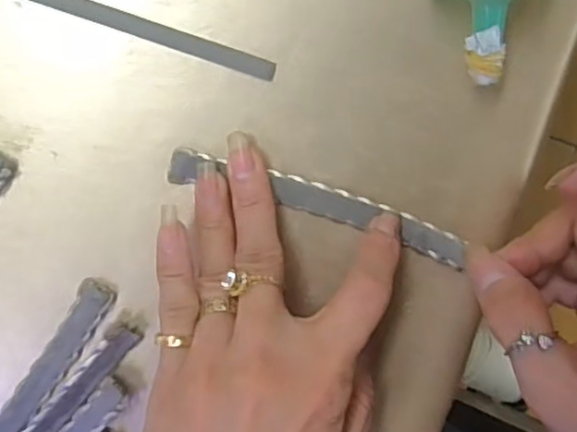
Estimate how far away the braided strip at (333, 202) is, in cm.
25.7
